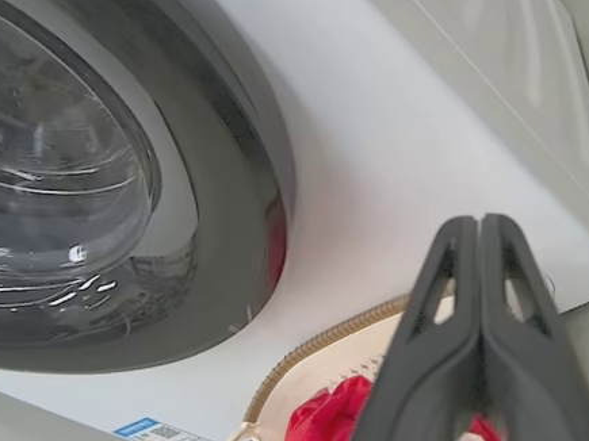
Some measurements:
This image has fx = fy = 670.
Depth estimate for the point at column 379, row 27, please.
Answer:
approximately 0.380 m
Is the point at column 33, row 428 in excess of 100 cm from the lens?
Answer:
yes
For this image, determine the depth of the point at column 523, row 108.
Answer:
approximately 0.496 m
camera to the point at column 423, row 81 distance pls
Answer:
approximately 0.403 m
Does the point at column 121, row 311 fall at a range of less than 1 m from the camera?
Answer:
yes
